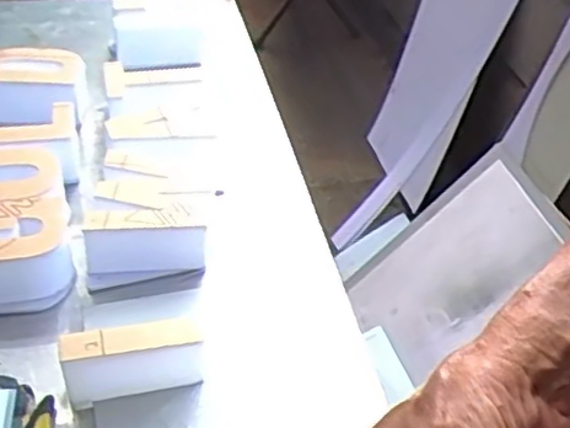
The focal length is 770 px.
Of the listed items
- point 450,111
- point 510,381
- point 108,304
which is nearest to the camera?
point 510,381

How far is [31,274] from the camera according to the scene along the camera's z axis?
1.648 feet

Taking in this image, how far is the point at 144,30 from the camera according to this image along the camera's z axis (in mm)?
717

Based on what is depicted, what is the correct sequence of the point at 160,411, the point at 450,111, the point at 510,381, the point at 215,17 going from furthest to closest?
the point at 450,111 → the point at 215,17 → the point at 160,411 → the point at 510,381

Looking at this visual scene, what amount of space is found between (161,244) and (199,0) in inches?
15.04

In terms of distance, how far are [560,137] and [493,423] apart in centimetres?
108.4

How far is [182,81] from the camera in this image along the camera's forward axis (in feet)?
2.085

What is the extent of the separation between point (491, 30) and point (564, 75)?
22.1 centimetres

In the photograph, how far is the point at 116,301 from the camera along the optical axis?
51.0cm

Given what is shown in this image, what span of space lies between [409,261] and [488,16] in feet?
1.563

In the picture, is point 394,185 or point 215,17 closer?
point 215,17

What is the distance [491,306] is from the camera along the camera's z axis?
1.315m

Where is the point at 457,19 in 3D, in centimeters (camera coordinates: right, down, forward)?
(33.1, -37.4, 148.9)

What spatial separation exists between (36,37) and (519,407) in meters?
0.628

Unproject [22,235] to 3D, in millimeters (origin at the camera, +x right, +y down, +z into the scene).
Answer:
(-170, 14, 492)

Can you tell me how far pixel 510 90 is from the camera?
1530 mm

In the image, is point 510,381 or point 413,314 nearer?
point 510,381

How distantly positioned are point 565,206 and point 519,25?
1.215ft

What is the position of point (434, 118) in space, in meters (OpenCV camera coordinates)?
(0.297, -0.190, 1.544)

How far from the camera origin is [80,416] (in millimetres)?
452

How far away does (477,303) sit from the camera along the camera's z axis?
1.316m

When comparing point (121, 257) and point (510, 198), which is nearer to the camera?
point (121, 257)

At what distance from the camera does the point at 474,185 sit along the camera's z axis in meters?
1.389
